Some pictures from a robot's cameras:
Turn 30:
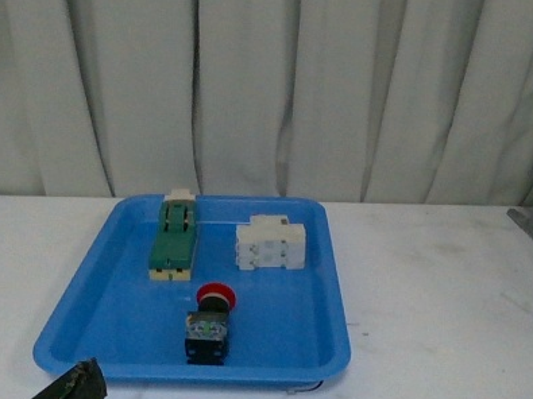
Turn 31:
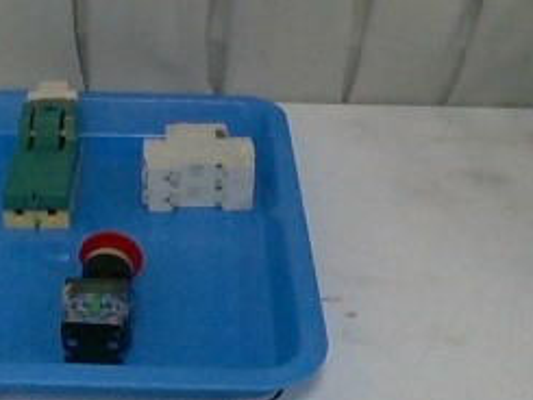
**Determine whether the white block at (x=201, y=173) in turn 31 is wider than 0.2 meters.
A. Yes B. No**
B

